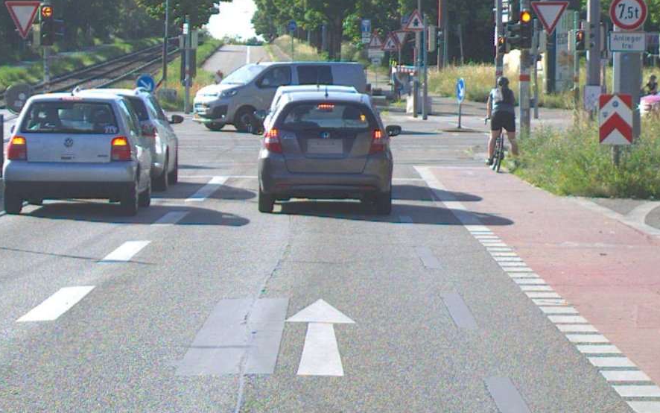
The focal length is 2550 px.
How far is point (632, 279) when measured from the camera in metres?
21.6

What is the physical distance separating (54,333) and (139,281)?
4.18m

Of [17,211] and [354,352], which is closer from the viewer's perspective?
[354,352]

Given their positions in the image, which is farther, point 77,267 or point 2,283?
point 77,267

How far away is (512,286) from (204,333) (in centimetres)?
491

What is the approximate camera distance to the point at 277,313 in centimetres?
1754

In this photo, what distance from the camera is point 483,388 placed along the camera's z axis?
13.5 meters

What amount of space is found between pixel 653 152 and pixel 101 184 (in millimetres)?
12677

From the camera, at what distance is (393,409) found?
41.3 feet

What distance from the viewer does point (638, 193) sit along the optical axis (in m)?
37.5

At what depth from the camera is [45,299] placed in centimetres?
1867

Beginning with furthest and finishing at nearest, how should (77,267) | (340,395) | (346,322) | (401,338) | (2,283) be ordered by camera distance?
(77,267)
(2,283)
(346,322)
(401,338)
(340,395)

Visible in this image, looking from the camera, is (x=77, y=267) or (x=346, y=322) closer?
(x=346, y=322)

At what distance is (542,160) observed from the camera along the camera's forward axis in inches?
1762

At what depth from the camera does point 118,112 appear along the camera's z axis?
30.4 metres

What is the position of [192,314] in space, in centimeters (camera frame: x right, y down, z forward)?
(-94, 73, 1750)

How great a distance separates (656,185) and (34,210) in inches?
434

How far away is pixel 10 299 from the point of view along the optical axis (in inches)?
734

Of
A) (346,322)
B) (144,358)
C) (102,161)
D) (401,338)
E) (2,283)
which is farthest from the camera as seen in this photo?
(102,161)

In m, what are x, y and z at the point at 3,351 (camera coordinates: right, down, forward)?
(-1.89, 0.83, 14.87)

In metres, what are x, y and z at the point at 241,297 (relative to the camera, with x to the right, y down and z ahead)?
(-0.66, 0.67, 19.03)

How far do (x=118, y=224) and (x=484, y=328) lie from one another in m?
11.6

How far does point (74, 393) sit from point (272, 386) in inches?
41.8
